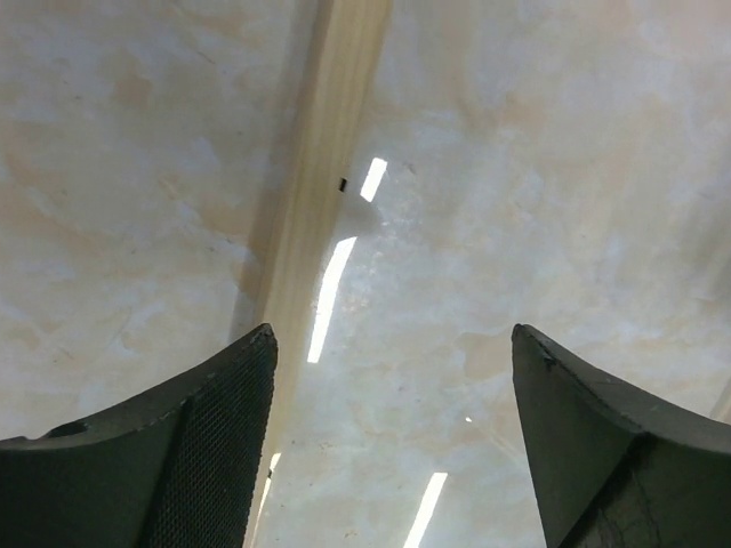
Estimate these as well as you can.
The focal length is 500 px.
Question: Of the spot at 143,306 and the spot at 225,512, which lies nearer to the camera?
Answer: spot at 225,512

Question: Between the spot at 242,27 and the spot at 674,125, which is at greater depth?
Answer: spot at 674,125

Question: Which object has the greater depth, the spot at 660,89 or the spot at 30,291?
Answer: spot at 660,89

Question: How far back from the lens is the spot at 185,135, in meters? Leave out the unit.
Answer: 0.153

